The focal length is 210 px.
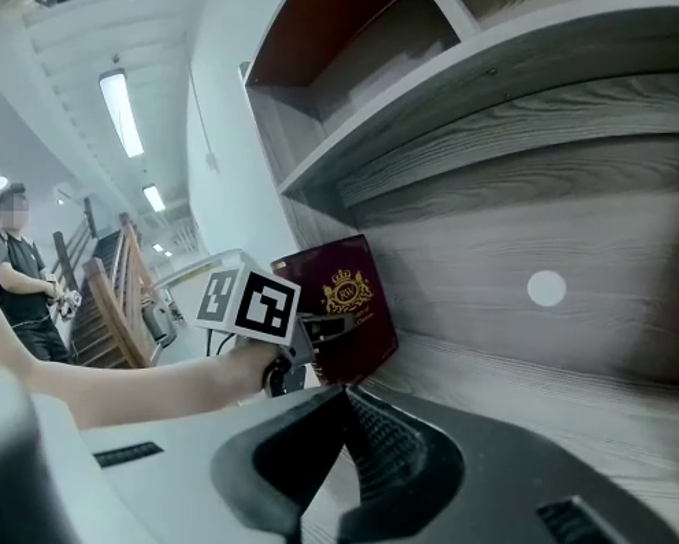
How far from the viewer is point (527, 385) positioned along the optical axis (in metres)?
0.185

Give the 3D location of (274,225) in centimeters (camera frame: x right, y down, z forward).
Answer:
(-24.2, -17.3, 74.7)

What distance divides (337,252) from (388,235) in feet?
0.336

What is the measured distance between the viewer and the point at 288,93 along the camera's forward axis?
1.025 ft

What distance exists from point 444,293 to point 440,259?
59mm

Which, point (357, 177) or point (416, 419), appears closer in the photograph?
point (416, 419)

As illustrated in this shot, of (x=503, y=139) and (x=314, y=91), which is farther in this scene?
(x=314, y=91)

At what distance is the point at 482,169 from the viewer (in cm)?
20.0

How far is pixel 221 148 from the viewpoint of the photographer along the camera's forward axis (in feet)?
2.975

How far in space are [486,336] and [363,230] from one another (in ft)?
0.931

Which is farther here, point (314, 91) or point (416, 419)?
point (314, 91)

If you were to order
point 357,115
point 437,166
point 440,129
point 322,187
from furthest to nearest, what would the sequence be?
point 322,187 > point 437,166 > point 440,129 > point 357,115

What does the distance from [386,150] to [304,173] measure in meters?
0.114

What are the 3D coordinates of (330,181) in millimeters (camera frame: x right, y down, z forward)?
(-17, -161, 353)

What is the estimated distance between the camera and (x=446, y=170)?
220mm

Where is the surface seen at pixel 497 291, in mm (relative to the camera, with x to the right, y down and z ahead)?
(217, 25, 239)

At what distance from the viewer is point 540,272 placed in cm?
18.8

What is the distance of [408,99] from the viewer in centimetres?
12.7

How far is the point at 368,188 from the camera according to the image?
32.4 cm

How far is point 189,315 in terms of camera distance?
0.823 metres

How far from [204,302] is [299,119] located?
342mm

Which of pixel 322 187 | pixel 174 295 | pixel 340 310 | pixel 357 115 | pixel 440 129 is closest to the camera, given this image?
pixel 357 115

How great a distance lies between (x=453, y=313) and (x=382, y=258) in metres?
0.160
